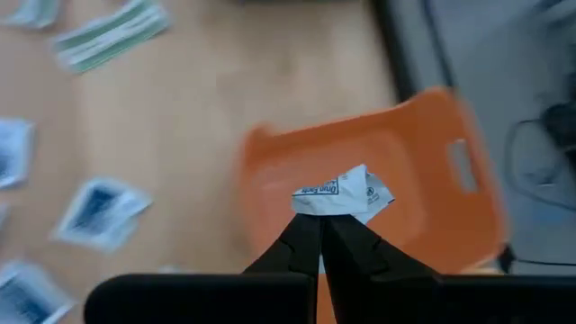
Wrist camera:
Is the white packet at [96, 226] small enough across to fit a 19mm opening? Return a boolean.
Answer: false
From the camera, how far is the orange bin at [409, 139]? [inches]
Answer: 11.5in
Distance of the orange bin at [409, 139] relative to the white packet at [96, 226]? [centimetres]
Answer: 28.3cm
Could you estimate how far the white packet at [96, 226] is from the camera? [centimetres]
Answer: 20.9cm
